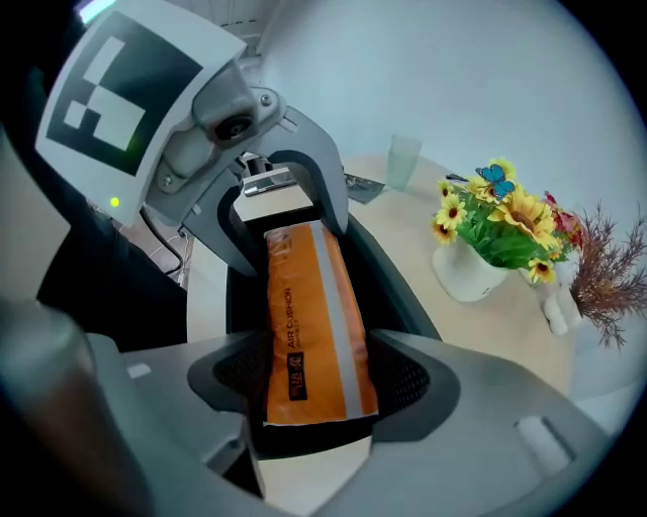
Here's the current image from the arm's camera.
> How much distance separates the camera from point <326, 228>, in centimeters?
Roughly 13.8 centimeters
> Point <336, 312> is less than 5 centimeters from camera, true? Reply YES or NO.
NO
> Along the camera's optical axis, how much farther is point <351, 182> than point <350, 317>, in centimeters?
Roughly 30.8 centimeters
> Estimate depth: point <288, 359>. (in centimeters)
Roughly 7.6 centimeters
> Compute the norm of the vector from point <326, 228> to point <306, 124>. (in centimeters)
Roughly 8.4 centimeters
